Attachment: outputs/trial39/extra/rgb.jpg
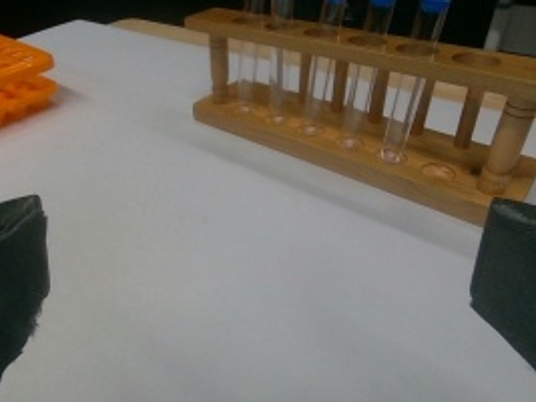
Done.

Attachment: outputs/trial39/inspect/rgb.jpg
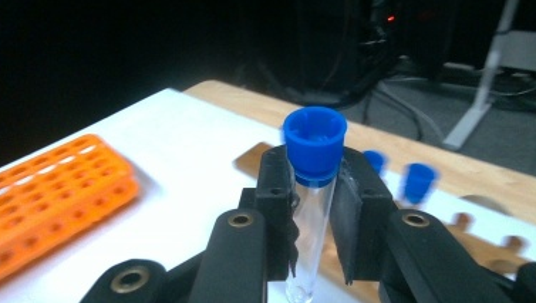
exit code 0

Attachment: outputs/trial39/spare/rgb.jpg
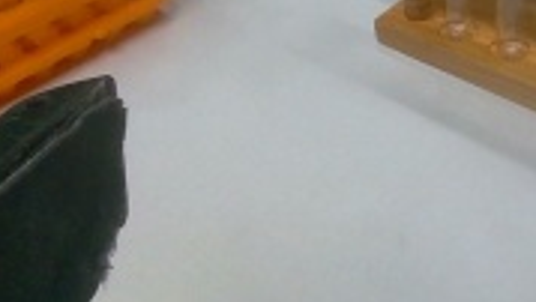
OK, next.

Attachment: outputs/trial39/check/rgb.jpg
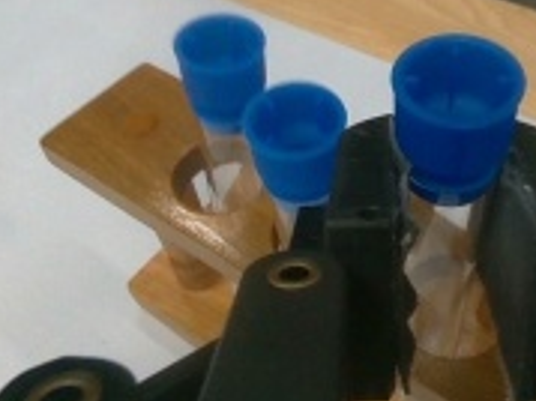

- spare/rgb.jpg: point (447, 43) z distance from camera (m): 0.310
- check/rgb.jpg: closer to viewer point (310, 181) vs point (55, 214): point (310, 181)
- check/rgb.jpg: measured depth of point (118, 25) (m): 0.339
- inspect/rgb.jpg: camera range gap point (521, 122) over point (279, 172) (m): 1.297
